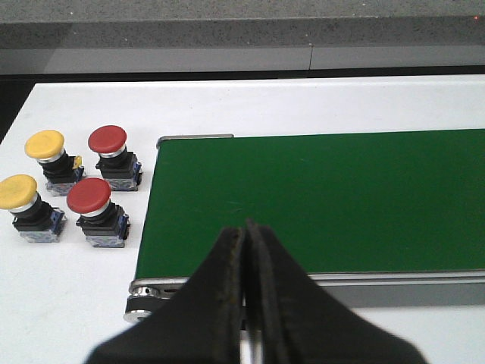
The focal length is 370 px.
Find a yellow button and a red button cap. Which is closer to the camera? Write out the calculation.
Yellow button: at (19, 187), depth: about 33.9 cm
Red button cap: at (107, 139), depth: about 37.8 cm
Depths: 33.9 < 37.8
Closer: yellow button
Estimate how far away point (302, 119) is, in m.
0.499
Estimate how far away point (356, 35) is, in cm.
49.7
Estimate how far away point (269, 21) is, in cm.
48.2
